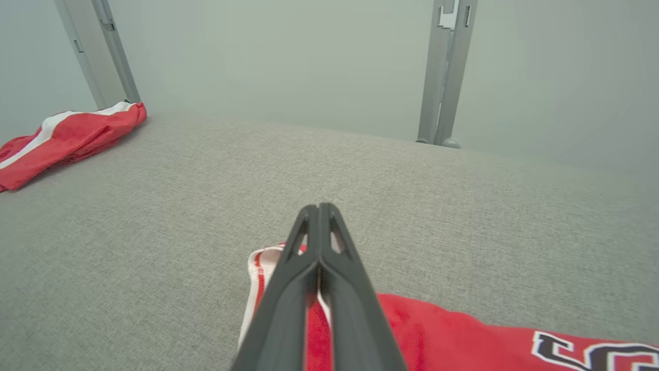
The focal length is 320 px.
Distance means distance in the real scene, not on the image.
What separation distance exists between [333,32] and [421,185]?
51.1 cm

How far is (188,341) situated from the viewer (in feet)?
0.633

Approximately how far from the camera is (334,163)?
0.365m

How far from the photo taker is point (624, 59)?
1.734 ft

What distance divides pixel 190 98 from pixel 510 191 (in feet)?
3.167

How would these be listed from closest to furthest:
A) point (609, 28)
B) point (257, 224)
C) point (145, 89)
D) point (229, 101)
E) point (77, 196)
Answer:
point (257, 224)
point (77, 196)
point (609, 28)
point (229, 101)
point (145, 89)

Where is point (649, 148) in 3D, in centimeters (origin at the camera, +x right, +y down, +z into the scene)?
(56.5, -6.5, 57.2)

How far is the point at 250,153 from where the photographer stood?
39.7 cm

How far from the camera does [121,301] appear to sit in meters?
0.219

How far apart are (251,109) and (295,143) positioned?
0.540 m

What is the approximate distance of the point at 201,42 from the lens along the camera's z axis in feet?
2.824

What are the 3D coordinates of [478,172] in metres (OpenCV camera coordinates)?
(0.159, -0.014, 0.350)

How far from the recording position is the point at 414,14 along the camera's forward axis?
617 millimetres

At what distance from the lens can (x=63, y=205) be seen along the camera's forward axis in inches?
12.60

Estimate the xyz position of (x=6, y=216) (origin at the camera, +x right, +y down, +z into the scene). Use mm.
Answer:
(-357, 34, 314)

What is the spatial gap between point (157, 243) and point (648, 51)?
2.454 ft

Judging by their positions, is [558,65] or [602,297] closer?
[602,297]

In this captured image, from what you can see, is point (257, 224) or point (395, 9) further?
point (395, 9)

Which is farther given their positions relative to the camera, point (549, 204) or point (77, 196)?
point (77, 196)

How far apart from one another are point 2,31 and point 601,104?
4.422 ft

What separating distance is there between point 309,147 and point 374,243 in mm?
197

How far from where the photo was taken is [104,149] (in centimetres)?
43.5

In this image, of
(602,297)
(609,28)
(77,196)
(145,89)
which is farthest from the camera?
(145,89)
